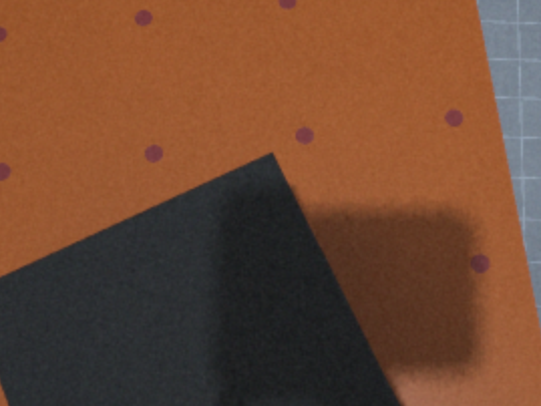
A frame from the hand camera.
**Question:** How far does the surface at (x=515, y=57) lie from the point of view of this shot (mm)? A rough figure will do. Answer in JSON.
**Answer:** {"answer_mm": 237}

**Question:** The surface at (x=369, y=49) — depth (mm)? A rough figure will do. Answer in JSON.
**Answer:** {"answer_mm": 240}

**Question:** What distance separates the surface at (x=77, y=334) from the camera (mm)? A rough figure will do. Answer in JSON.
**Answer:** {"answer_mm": 160}

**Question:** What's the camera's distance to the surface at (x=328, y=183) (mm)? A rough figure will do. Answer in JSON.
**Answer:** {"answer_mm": 227}

